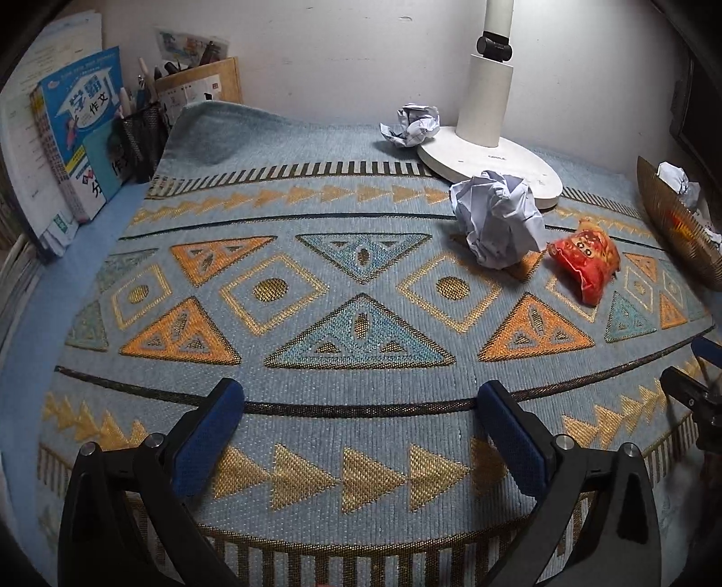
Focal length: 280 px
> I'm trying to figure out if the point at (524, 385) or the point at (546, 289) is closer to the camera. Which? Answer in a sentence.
In this photo, of the point at (524, 385) and the point at (546, 289), the one closer to the camera is the point at (524, 385).
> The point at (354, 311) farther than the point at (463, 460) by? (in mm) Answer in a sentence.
The distance from the camera to the point at (354, 311) exceeds that to the point at (463, 460) by 45 mm.
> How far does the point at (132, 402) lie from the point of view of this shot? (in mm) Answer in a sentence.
Looking through the camera, the point at (132, 402) is about 100 mm away.
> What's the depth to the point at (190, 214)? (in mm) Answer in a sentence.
Seen from the camera, the point at (190, 214) lies at a depth of 193 mm.
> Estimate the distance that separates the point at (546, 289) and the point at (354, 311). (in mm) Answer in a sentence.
The Euclidean distance from the point at (546, 289) to the point at (354, 311) measures 121 mm.
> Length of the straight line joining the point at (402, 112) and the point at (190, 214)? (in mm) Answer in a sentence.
The Euclidean distance from the point at (402, 112) to the point at (190, 214) measures 213 mm.
